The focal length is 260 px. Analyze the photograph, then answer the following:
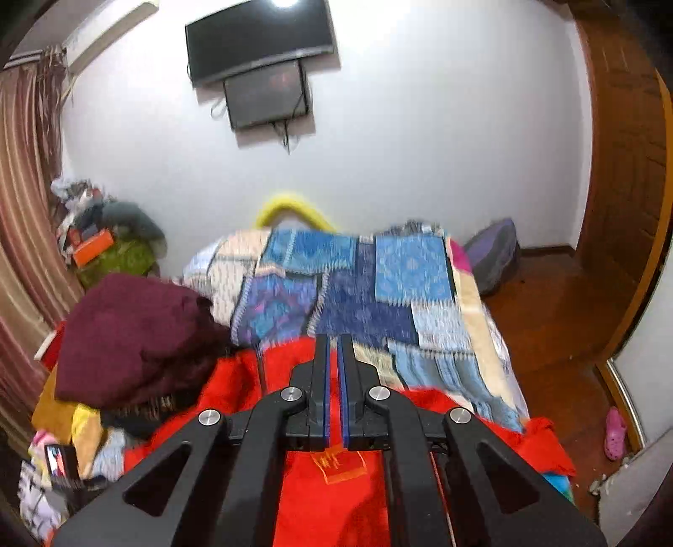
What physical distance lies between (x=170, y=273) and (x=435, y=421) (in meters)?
1.965

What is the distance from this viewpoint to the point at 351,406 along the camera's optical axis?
7.6cm

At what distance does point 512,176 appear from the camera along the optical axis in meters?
1.194

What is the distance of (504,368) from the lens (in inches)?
19.99

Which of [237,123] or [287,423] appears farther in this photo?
[237,123]

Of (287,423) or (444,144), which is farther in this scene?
(444,144)

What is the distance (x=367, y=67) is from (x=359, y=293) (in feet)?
3.713

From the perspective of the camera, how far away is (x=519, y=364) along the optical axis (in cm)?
86.1

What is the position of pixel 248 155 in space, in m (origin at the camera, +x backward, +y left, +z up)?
(-1.214, 0.420, 0.657)

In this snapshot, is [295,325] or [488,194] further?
[488,194]

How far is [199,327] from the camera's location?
30.2 cm

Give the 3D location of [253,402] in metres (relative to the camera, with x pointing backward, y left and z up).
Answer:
(-0.344, 0.112, -0.182)

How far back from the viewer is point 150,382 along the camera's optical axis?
0.854ft

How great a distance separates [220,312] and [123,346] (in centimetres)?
30.1

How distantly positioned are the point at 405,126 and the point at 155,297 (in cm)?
129.7

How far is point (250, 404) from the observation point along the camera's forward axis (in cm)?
34.0

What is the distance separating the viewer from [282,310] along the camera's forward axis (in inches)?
20.25
